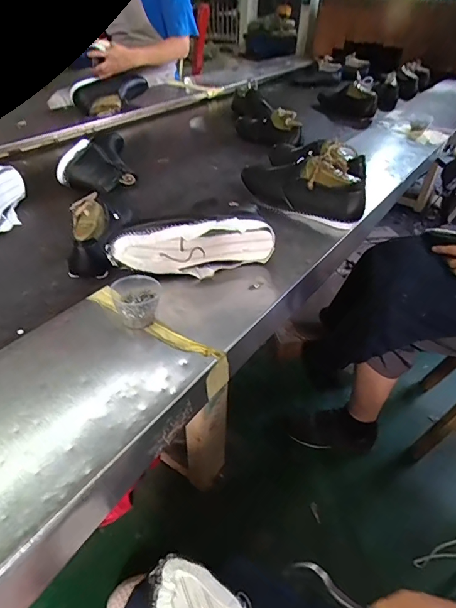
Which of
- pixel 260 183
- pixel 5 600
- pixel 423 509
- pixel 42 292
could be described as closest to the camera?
pixel 5 600

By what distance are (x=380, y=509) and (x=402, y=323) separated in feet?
1.815

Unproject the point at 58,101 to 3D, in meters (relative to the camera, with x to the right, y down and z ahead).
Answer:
(-0.702, -0.837, 1.658)

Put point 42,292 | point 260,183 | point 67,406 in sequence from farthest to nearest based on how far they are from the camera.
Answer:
1. point 260,183
2. point 42,292
3. point 67,406

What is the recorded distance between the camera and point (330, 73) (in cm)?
189.5

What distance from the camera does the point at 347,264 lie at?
1718 millimetres

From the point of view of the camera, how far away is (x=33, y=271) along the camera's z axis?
0.687m

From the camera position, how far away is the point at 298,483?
42.84 inches

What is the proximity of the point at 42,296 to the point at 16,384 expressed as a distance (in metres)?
0.223

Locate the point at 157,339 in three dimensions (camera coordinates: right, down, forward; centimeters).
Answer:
(-9.0, 4.6, 51.7)

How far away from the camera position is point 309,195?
76.4cm

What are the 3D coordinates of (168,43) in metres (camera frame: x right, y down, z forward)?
(-0.249, -1.082, 1.668)

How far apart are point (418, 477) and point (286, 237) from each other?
819 mm

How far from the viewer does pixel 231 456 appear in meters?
1.115

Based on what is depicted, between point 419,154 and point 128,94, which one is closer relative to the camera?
point 419,154

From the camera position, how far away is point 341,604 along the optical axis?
41.2cm

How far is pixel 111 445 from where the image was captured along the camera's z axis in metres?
0.398

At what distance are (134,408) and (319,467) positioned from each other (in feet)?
2.791

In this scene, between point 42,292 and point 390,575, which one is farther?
point 390,575

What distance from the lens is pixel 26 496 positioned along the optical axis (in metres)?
0.364

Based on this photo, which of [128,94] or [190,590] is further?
[128,94]

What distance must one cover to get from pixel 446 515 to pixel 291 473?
0.425 metres

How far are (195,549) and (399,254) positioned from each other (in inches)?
33.89
